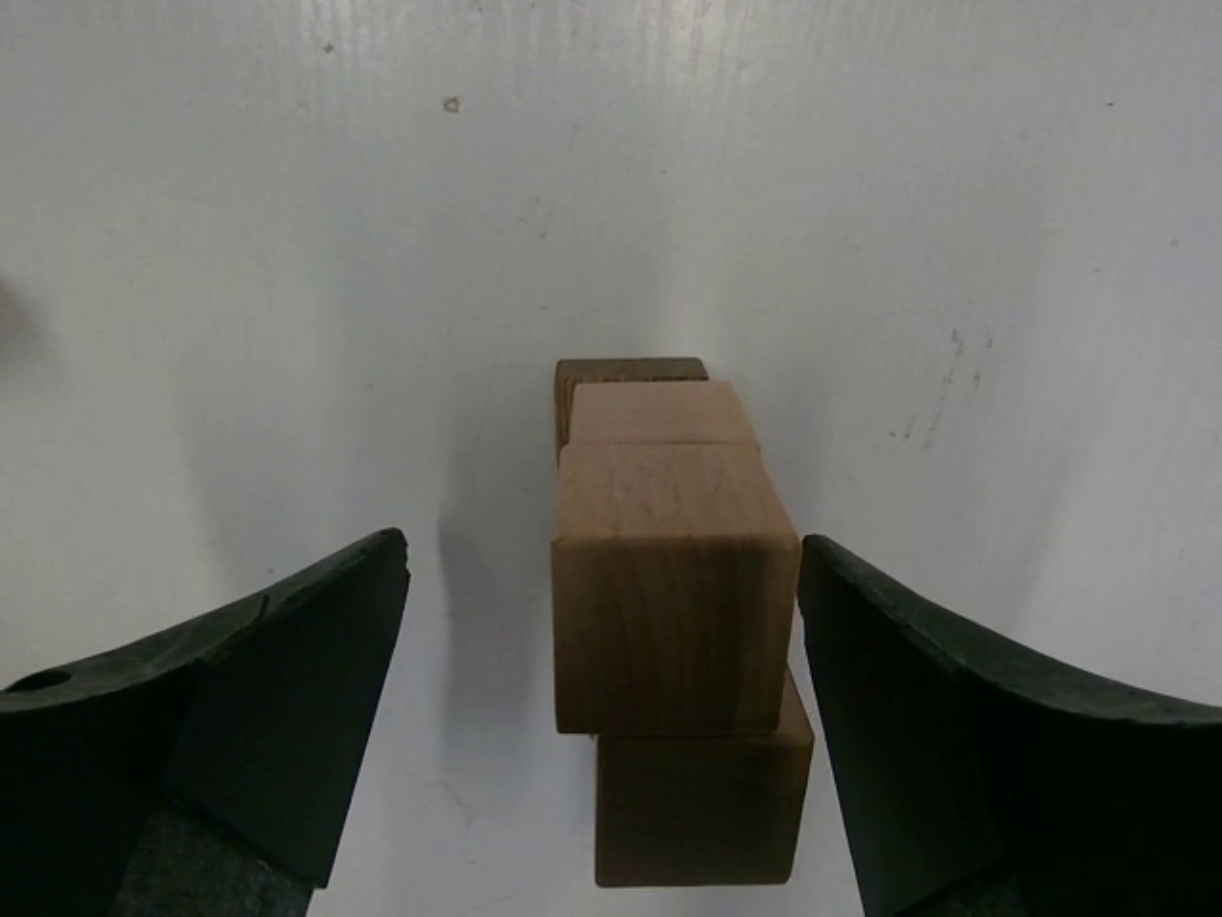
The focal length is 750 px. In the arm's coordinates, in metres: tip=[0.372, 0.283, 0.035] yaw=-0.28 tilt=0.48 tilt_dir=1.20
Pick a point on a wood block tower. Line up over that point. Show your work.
Wood block tower: pixel (676, 549)
Going straight down, the gripper lands at: (599, 548)
Error right in the picture ≈ 0.010 m
Error up in the picture ≈ 0.031 m
Picture right, in the arm's axes = (cos(yaw), sin(yaw)) = (cos(-0.28), sin(-0.28)) = (0.961, -0.276)
Picture up, in the arm's axes = (-sin(yaw), cos(yaw)) = (0.276, 0.961)
Move = error right × picture right + error up × picture up = 0.010 × (0.961, -0.276) + 0.031 × (0.276, 0.961) = (0.018, 0.027) m
Goal = tip + move = (0.372, 0.283) + (0.018, 0.027) = (0.390, 0.310) m
Distance to move = √(0.018² + 0.027²) = 0.032 m
Lined up before moving (within 0.02 m)? 0.032 ≥ 0.02, so no
